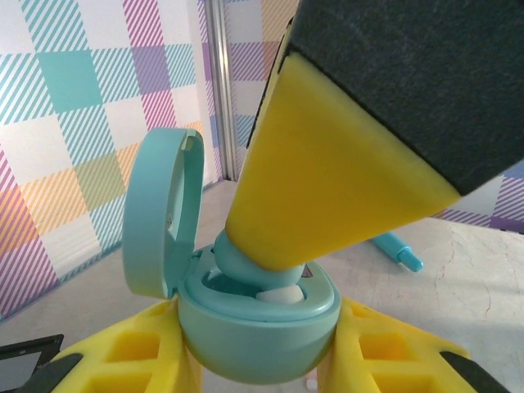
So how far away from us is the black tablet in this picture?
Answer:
Around 343 mm
